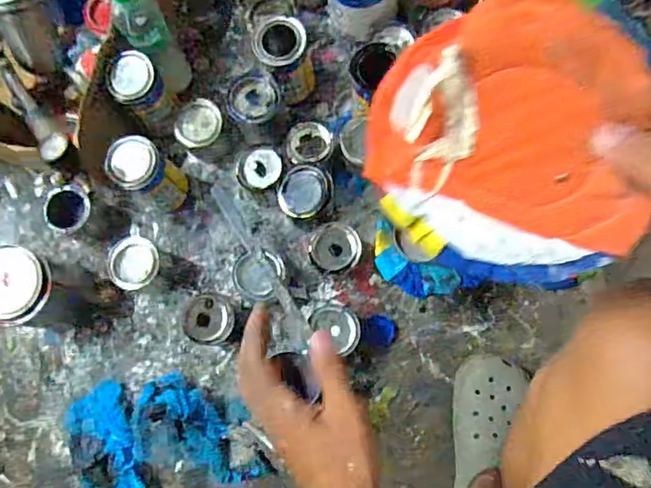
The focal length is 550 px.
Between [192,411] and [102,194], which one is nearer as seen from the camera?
[192,411]

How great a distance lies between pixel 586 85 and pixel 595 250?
0.090 meters

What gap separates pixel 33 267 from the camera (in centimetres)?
72.3

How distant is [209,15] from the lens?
0.903 meters

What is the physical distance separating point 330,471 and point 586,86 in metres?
0.291

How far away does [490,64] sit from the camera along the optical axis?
30.9 centimetres

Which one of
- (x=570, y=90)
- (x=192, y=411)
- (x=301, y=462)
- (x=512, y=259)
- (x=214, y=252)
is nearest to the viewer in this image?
(x=570, y=90)

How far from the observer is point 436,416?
2.549ft

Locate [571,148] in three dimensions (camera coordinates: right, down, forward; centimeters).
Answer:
(13.4, -5.1, 30.3)

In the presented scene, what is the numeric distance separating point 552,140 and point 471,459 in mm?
518

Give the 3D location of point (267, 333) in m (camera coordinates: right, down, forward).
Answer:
(-0.084, 0.132, 0.795)

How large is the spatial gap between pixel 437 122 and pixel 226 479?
2.064 feet

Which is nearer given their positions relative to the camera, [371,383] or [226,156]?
[371,383]

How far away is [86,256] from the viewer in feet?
2.720

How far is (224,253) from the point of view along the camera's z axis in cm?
83.3

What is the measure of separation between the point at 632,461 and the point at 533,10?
0.271 m

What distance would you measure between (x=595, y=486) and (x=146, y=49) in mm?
720

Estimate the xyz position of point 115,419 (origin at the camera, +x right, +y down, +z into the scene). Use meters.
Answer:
(-0.298, 0.252, 0.771)

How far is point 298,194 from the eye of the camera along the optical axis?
0.735 metres

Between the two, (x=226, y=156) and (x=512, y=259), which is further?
(x=226, y=156)

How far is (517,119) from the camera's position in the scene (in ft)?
1.026

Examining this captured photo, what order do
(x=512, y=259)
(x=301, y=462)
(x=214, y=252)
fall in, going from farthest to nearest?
(x=214, y=252), (x=301, y=462), (x=512, y=259)

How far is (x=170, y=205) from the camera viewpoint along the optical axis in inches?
32.70
